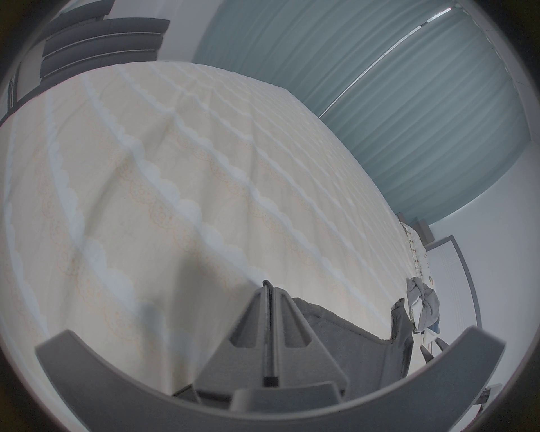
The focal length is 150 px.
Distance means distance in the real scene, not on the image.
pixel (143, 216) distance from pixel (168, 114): 159 mm
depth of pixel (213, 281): 104 mm
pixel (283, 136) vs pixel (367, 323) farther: Pixel (283, 136)
